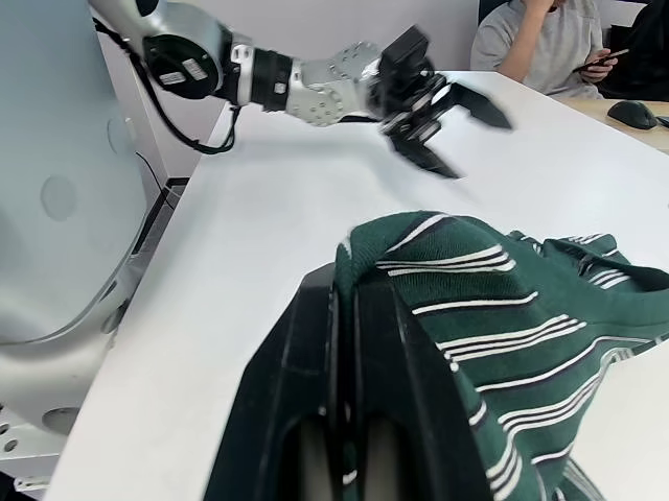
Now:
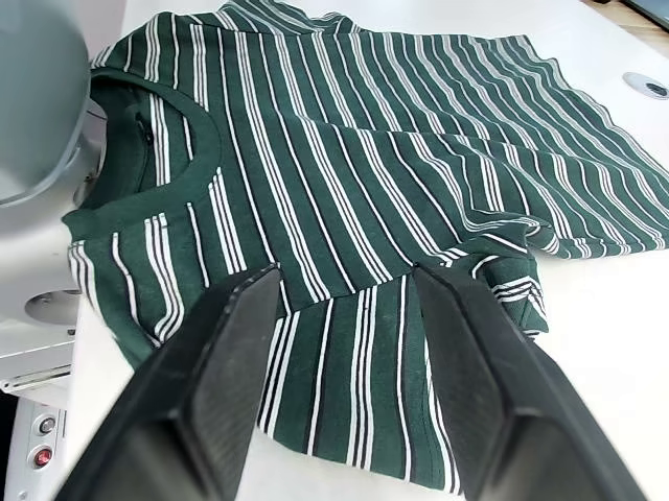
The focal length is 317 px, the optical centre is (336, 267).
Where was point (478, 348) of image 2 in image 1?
on the gripper
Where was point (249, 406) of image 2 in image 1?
on the gripper
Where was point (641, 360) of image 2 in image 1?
out of view
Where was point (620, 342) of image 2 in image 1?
out of view
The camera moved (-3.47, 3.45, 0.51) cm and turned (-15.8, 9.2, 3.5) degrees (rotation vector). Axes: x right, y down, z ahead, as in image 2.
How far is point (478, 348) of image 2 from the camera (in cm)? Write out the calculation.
Same point in image 1: it moves with the camera, so can't triangulate
Estimated depth ≈ 6.0 cm
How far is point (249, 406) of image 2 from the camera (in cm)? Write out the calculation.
Same point in image 1: it moves with the camera, so can't triangulate
Estimated depth ≈ 7.6 cm
